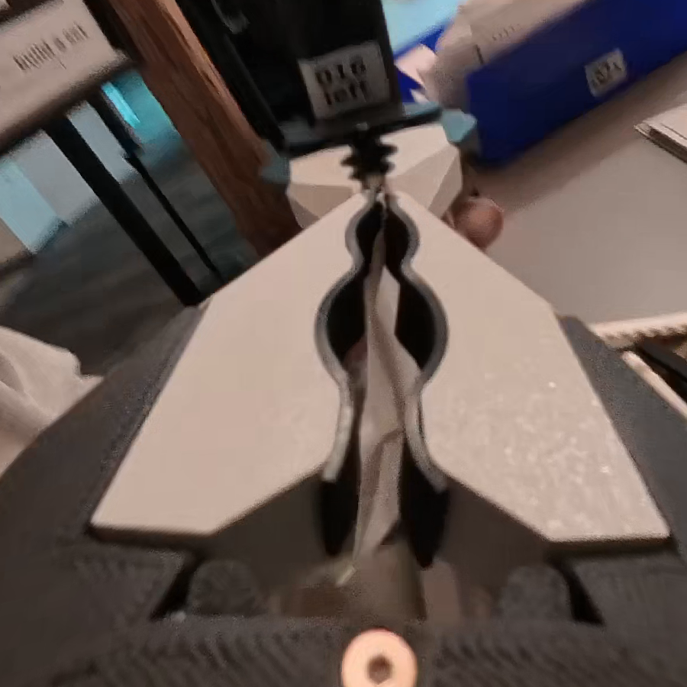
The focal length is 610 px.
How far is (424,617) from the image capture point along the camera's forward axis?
306mm

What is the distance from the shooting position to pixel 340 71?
273mm

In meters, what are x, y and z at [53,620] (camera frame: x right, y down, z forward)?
(-0.026, 0.024, 0.064)

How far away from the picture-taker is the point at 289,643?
5.7 cm

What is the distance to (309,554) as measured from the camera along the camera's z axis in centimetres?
8.0

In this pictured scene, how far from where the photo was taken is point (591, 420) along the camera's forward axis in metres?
0.077

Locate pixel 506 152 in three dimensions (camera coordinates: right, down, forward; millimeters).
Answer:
(159, -188, 557)

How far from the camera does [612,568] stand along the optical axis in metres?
0.064

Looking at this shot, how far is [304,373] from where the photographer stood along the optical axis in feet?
0.281

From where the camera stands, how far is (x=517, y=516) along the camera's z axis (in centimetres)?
6.8

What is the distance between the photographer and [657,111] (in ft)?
1.670

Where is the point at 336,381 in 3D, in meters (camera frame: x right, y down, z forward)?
(0.000, 0.004, 0.087)
